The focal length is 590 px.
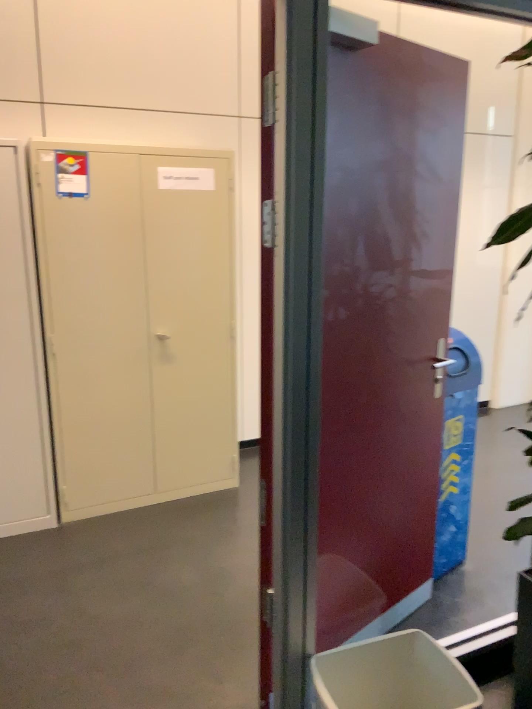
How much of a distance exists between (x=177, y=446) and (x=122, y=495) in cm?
39

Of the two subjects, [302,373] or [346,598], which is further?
[346,598]

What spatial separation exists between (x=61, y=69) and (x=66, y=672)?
282 centimetres

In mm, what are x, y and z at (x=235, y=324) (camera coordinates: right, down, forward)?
(-188, -145, 3793)

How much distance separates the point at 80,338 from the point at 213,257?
0.81 meters

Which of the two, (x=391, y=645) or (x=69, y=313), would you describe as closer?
(x=391, y=645)

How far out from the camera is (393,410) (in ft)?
6.88

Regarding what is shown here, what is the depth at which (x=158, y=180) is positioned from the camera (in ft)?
9.65

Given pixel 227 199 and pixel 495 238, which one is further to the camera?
pixel 227 199

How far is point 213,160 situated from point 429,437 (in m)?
1.77

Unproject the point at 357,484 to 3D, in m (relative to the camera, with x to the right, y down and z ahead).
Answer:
(0.32, 0.47, 2.04)

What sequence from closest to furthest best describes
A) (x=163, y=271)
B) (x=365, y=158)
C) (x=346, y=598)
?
(x=365, y=158)
(x=346, y=598)
(x=163, y=271)

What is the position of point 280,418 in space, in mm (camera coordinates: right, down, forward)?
(40, 192, 1594)

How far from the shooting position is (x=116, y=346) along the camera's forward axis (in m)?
3.04

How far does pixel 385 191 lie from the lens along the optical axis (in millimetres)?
1873

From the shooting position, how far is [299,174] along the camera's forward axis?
1.45m

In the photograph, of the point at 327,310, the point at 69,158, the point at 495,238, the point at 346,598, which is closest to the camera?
the point at 495,238

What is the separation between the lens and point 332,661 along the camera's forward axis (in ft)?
5.66

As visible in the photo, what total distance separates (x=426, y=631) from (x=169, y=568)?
1134 millimetres

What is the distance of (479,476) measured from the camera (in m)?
3.71

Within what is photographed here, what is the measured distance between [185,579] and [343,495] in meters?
1.00

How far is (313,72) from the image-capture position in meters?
1.41

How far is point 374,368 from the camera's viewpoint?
1.99 metres
